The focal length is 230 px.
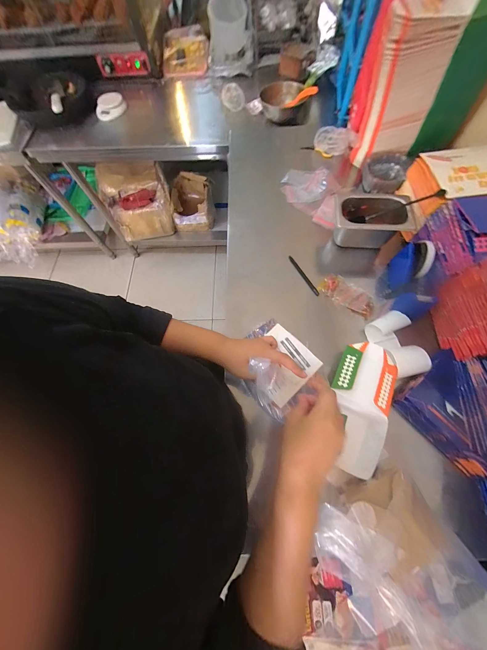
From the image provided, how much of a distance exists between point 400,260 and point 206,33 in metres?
1.628

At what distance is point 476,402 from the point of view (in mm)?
425

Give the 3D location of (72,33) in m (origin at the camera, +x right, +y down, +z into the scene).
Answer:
(-0.779, -1.325, 1.047)

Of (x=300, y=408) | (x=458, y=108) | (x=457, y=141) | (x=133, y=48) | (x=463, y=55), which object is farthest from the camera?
(x=133, y=48)

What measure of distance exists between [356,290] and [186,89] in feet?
4.666

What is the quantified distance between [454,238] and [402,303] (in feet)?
0.521

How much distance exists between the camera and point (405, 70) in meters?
0.513

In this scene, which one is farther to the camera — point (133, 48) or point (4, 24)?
point (4, 24)

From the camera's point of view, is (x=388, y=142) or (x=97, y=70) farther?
(x=97, y=70)

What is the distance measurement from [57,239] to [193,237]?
38.31 inches

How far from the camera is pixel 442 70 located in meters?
0.510

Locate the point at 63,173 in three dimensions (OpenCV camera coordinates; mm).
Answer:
(-1470, -1238, 1883)

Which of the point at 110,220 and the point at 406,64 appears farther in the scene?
the point at 110,220

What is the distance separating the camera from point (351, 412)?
0.454m

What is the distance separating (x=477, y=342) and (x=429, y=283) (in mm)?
156

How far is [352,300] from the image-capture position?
554mm

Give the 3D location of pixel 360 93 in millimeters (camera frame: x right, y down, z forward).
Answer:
(340, -671, 666)

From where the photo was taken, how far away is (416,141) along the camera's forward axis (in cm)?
64.5

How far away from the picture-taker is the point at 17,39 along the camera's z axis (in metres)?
1.160

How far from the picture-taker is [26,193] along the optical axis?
5.321 ft

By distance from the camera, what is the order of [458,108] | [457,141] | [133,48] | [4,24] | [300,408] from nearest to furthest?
[300,408], [458,108], [457,141], [133,48], [4,24]

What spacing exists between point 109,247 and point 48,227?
0.397m

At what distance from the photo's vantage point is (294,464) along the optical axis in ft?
0.842
